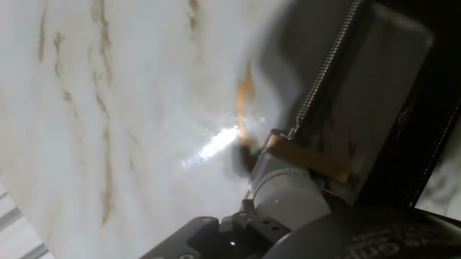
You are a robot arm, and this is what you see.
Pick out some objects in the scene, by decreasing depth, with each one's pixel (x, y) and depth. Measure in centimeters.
- striped cloth: [18, 239], 33.0 cm
- brown wooden stick: [276, 144], 28.5 cm

